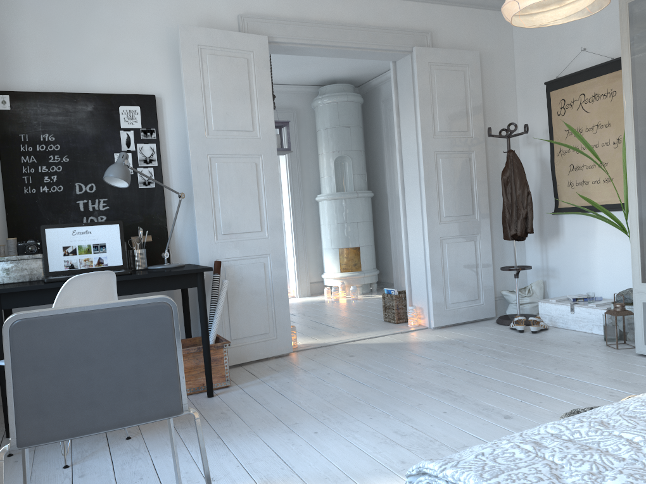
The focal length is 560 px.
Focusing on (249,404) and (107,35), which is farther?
(107,35)

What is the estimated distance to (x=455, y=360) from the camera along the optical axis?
3674 millimetres

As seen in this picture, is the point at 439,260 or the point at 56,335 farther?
the point at 439,260

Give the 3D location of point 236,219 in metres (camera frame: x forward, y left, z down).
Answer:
(3.94, 0.61, -0.15)

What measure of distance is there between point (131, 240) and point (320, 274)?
4.32 metres

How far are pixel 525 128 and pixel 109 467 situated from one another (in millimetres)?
3995

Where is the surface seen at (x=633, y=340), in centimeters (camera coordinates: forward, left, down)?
(363, -201, 64)

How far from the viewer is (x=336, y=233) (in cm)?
722

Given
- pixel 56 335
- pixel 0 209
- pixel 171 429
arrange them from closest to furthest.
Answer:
pixel 56 335 → pixel 171 429 → pixel 0 209

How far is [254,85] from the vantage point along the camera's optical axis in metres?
4.04

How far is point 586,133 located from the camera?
449cm

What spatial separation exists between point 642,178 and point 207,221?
4.42m

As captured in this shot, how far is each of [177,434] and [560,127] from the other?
12.7ft

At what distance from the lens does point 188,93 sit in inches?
148

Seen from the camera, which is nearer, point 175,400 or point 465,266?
point 175,400

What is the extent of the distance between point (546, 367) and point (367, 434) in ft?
4.62

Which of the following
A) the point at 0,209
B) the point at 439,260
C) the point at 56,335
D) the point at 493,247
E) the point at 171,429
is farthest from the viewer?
the point at 493,247

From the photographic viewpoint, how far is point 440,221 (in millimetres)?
4727

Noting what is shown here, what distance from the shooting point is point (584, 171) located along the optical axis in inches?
179

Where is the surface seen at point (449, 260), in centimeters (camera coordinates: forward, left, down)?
(476, -107, 16)

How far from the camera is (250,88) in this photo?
4028 mm

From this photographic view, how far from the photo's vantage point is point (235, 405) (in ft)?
10.1

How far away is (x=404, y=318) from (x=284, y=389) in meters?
2.10
